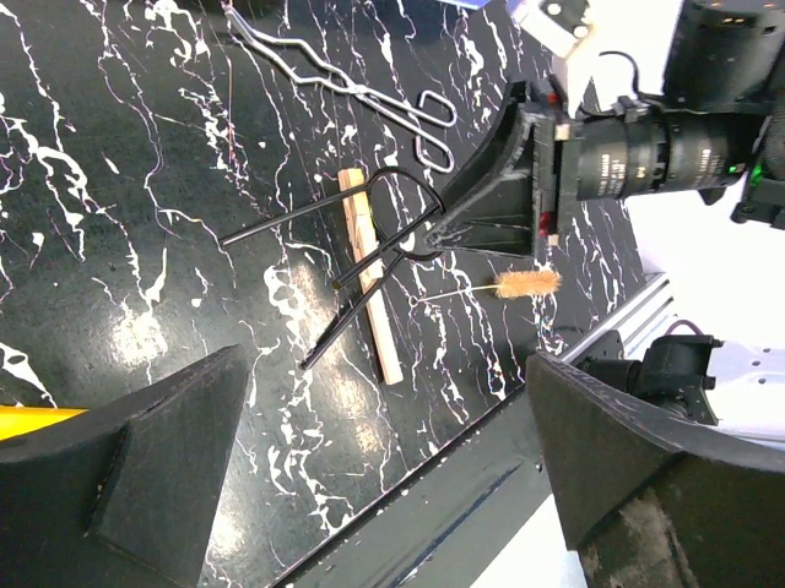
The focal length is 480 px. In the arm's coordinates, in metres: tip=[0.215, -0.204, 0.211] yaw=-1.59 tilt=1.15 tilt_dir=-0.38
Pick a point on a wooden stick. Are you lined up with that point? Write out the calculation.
Wooden stick: pixel (356, 207)
Going straight down, the gripper lands at: (193, 365)
Offset right in the picture ≈ 0.110 m
Offset up in the picture ≈ 0.125 m
Picture right, in the arm's axes = (cos(yaw), sin(yaw)) = (cos(-1.59), sin(-1.59)) = (-0.019, -1.000)
Picture up, in the arm's axes = (-sin(yaw), cos(yaw)) = (1.000, -0.019)
Move = offset right · picture right + offset up · picture up = 0.110 · (-0.019, -1.000) + 0.125 · (1.000, -0.019) = (0.123, -0.112) m
Goal = tip + move = (0.215, -0.204) + (0.123, -0.112) = (0.338, -0.316) m
Length of the move = √(0.123² + (-0.112)²) = 0.166 m
Lined up (within 0.02 m)? 0.166 ≥ 0.02, so no
